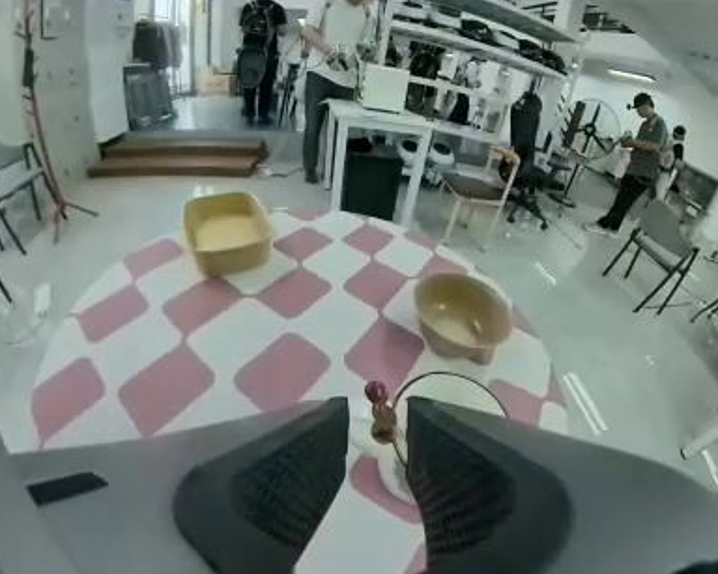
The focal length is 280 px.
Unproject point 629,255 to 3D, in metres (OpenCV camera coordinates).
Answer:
(2.864, -0.260, 2.245)

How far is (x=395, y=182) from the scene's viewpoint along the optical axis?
1.825 m

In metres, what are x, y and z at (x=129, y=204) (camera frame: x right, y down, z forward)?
(-1.810, -0.593, 1.831)

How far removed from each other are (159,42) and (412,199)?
4.053m

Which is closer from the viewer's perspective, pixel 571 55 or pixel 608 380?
pixel 608 380

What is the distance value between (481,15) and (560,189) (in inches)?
74.39

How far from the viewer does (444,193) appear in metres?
2.666

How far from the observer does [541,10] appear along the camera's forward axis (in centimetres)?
403.4

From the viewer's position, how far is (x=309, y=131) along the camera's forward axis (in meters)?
2.153

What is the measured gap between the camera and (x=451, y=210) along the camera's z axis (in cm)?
237.3

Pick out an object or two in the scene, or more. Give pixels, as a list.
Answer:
- cup (449, 401)

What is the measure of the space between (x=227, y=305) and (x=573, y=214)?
12.793ft

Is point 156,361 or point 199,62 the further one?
point 199,62

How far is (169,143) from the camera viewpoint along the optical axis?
7.822 feet

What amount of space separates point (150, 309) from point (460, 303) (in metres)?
0.381

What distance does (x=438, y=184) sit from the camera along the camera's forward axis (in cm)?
269.5

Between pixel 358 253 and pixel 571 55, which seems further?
pixel 571 55

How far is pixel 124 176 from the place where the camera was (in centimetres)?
216.1
